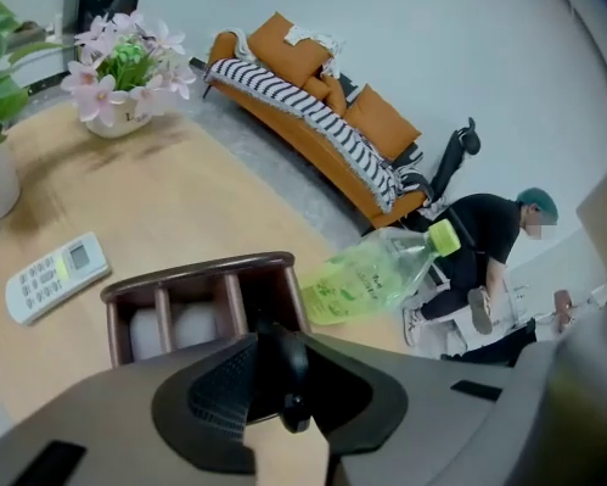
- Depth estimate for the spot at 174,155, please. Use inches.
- 9.8 inches
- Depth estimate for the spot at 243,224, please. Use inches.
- 10.7 inches
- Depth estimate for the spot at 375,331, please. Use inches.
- 13.4 inches
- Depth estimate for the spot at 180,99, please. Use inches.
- 38.1 inches
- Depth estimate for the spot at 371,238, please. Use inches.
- 7.6 inches
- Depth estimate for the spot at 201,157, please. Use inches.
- 11.0 inches
